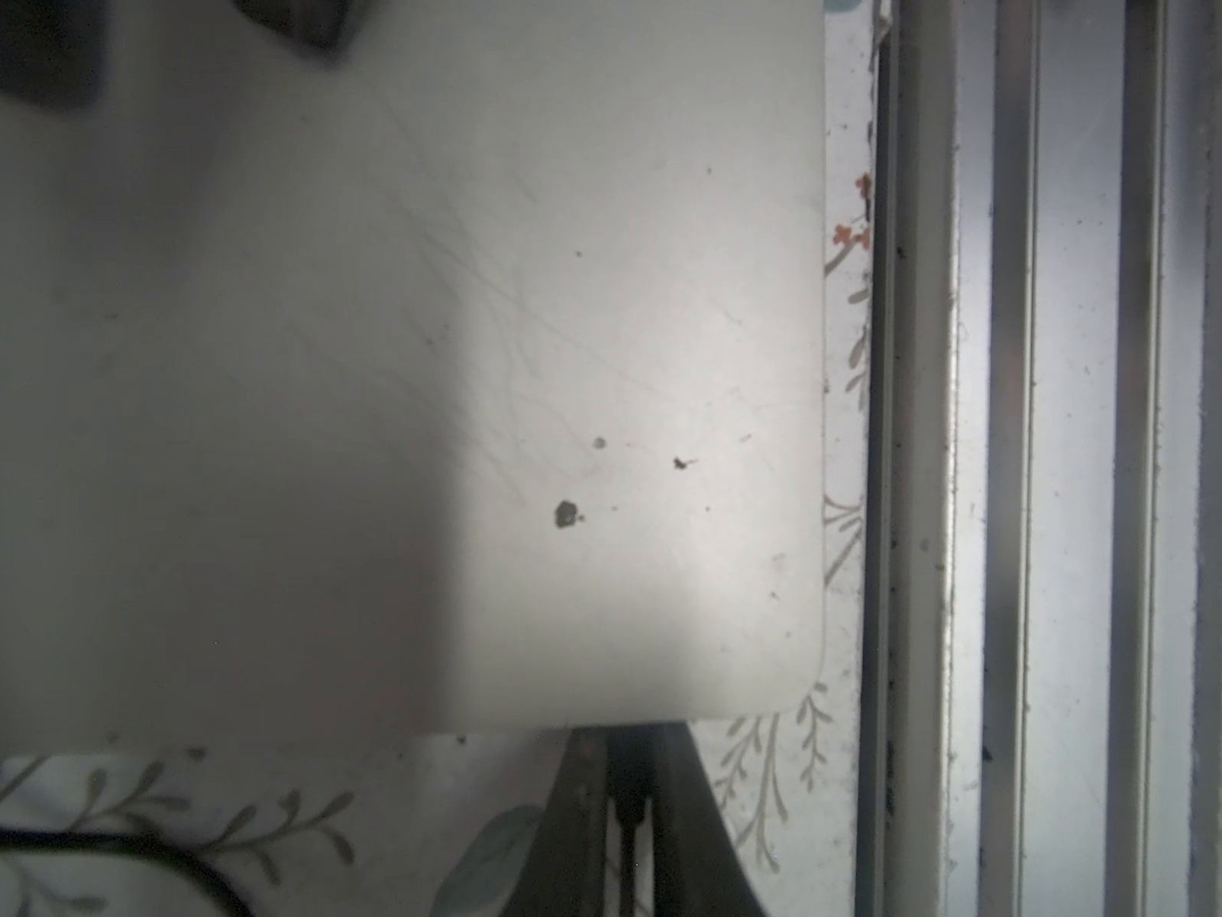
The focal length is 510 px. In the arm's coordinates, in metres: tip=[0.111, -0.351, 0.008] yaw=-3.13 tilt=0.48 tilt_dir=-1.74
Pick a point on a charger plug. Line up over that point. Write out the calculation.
Charger plug: at (628, 782)
Spot straight below the gripper: (645, 744)
Error right in the image ≈ -0.003 m
Error up in the image ≈ -0.002 m
Image right, in the arm's axes = (cos(yaw), sin(yaw)) = (cos(-3.13), sin(-3.13)) = (-1.000, -0.012)
Image up, in the arm's axes = (-sin(yaw), cos(yaw)) = (0.012, -1.000)
Move = error right × image right + error up × image up = -0.003 × (-1.000, -0.012) + (-0.002) × (0.012, -1.000) = (0.003, 0.002) m
Goal = tip + move = (0.111, -0.351) + (0.003, 0.002) = (0.114, -0.349) m
Distance to move = √(0.003² + 0.002²) = 0.004 m
Lined up to begin with (within 0.02 m)? 0.004 < 0.02, so yes
